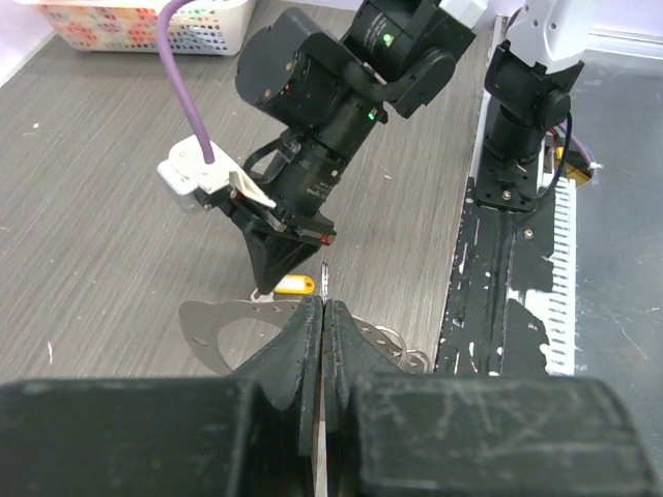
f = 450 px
1. Not the pixel distance, the real one: how far is the spot at <376, 250> from the spot at <640, 396>?
288 millimetres.
2. Let me know the depth of the spot at <64, 206>.
550 millimetres.
3. What's the distance from my viewpoint to the spot at <376, 250>?
506 millimetres.
4. Along the viewing direction, how far away is the spot at <192, 297>?
478 millimetres.
5. is the spot at <51, 246> nearer to camera compared to the spot at <640, 396>
Answer yes or no.
No.
6. Say the depth of the spot at <293, 244>.
405 millimetres.
